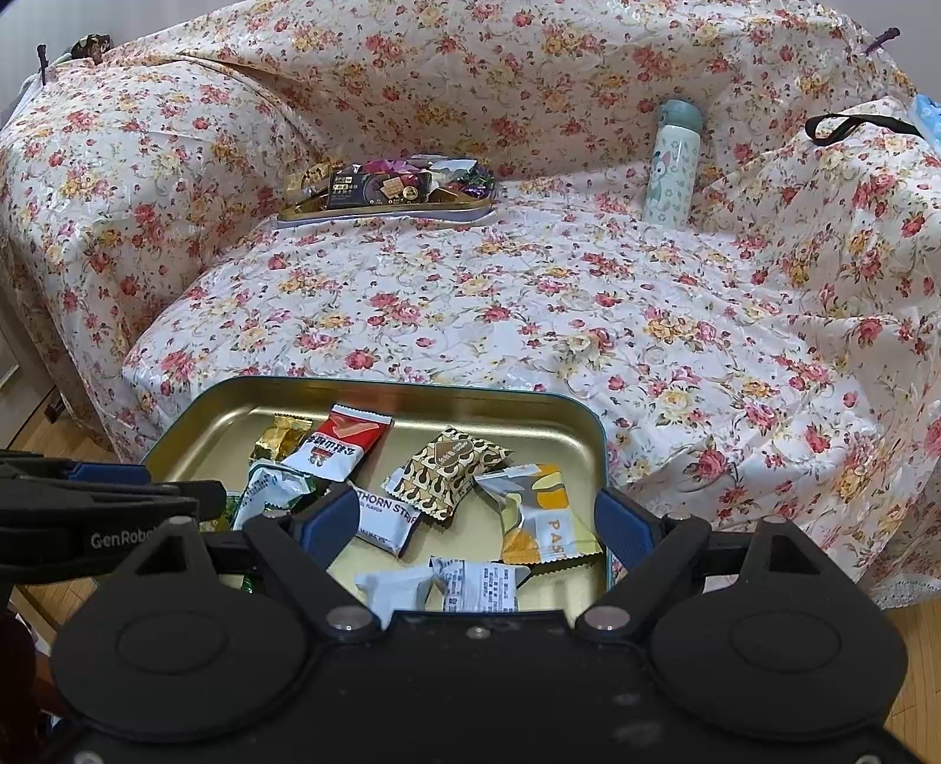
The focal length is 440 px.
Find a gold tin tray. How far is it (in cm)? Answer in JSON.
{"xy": [412, 392], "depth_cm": 29.8}
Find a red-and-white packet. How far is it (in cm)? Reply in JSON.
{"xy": [344, 438], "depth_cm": 28.5}
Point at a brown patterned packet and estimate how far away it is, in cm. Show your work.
Position in the image: (450, 471)
Opposite edges: (413, 507), (479, 438)
Apparent size = sqrt((479 - 413)**2 + (507 - 438)**2) = 95 px
Real size ~ 5.9 cm
Depth = focal length * real size / apparent size = 440 * 5.9 / 95 = 27.3 cm
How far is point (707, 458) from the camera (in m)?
0.27
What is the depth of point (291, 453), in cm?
29.2
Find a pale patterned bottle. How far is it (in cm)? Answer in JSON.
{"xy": [671, 165], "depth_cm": 49.4}
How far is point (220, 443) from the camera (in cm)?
30.4
